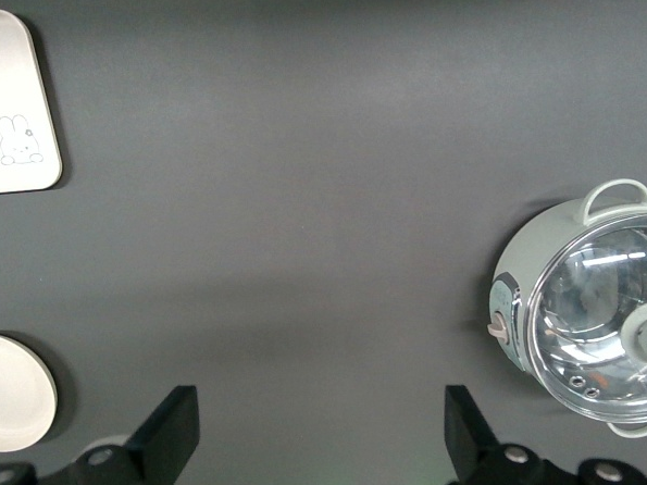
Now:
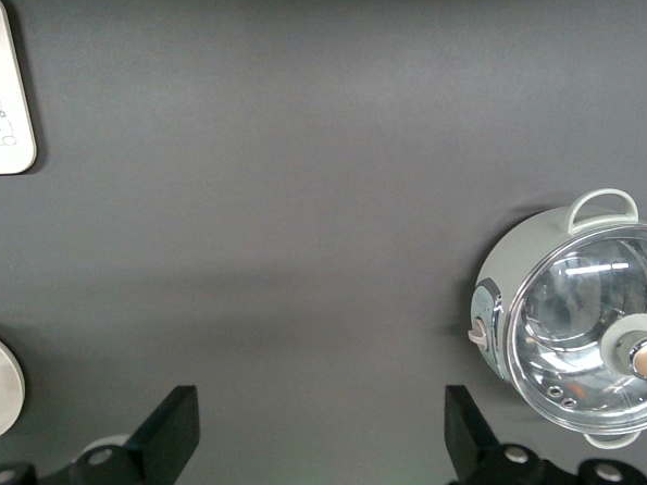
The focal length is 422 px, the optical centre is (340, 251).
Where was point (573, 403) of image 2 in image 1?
[596, 393]
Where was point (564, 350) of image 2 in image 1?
[585, 341]
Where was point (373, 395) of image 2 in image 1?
[395, 392]
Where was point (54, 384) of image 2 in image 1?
[84, 391]
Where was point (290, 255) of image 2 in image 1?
[309, 257]
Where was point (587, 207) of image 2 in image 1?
[602, 198]
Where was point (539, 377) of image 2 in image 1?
[561, 369]
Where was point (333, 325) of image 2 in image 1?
[353, 325]
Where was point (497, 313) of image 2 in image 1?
[516, 306]
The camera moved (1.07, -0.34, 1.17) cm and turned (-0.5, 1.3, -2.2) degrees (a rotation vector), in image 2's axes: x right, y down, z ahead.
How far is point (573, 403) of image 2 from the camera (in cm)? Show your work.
In image 1: (596, 393)
Lens distortion: small
Without the rotation = (596, 393) rotated by (0.5, -1.3, 2.2) degrees = (577, 396)
Disparity in y = 396 - 403 = -7 px, too small to triangulate
Depth by eye ≈ 45.4 cm
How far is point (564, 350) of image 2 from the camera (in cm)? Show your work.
In image 1: (585, 341)
Lens distortion: small
Without the rotation = (585, 341) rotated by (0.5, -1.3, 2.2) degrees = (568, 345)
Disparity in y = 345 - 350 = -5 px, too small to triangulate
Depth by eye ≈ 50.9 cm
